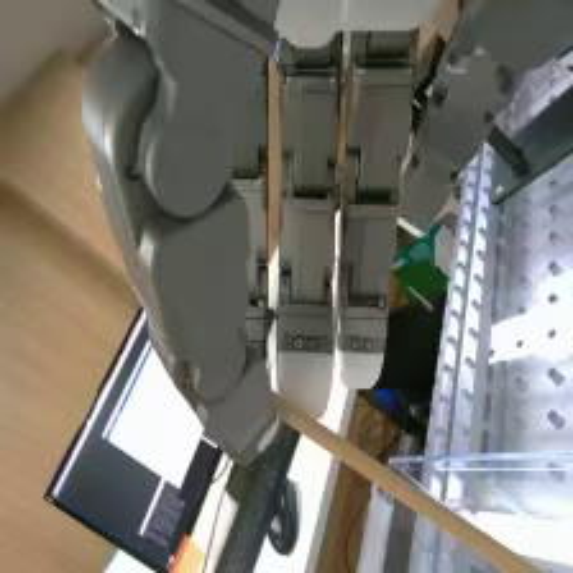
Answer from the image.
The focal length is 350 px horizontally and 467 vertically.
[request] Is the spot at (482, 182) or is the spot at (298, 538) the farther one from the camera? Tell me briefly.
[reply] The spot at (298, 538) is farther.
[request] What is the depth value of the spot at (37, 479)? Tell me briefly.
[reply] About 2.03 metres.
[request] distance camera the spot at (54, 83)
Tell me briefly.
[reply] The camera is 2.51 metres from the spot at (54, 83).
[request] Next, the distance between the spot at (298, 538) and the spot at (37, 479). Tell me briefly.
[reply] About 2.15 metres apart.
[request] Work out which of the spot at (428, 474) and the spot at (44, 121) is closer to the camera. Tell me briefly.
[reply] the spot at (428, 474)
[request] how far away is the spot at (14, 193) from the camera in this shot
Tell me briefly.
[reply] Close to 2.30 metres.
